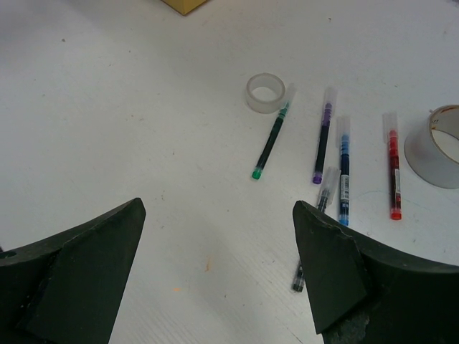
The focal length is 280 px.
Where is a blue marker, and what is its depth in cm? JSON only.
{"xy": [343, 130], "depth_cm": 35.0}
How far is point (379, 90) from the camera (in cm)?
37.6
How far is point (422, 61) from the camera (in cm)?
39.8
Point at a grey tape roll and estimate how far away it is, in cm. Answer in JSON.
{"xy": [437, 168], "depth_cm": 29.8}
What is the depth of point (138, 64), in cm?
39.8
